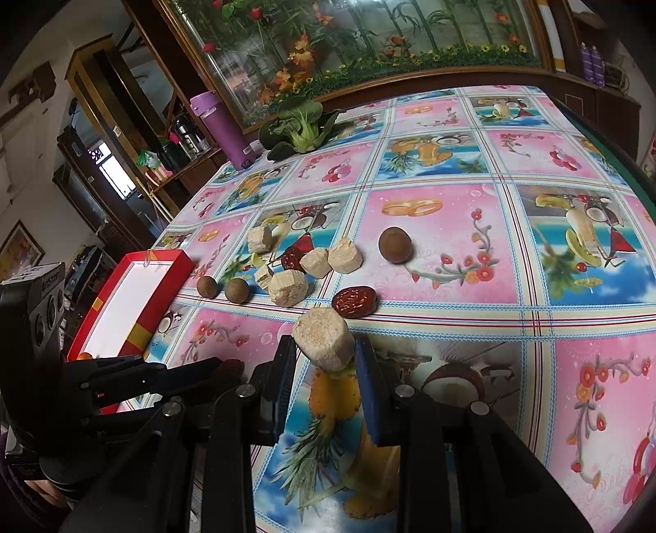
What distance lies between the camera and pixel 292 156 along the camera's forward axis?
0.424m

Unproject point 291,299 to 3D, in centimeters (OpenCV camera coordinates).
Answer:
(-2.4, 1.6, 17.7)

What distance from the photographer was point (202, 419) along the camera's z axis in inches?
2.61

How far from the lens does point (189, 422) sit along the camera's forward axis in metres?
0.064

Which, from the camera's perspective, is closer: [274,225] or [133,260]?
[274,225]

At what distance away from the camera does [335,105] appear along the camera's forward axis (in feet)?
3.418

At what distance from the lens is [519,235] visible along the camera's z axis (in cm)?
13.9

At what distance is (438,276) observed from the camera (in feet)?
0.492

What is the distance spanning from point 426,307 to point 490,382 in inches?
2.32

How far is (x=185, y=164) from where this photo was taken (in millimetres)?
1479

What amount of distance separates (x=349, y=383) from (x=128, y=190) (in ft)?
18.782

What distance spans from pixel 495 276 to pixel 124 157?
2.554 metres

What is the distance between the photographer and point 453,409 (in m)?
0.068

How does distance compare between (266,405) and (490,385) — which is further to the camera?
(490,385)

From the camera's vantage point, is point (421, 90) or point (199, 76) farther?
point (199, 76)

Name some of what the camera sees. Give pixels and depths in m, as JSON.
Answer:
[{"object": "pale beige fruit chunk", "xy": [322, 336], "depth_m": 0.111}]

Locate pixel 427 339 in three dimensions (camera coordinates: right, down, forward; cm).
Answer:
(5.6, 3.4, 12.8)

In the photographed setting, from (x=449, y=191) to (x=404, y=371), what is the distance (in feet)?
0.529
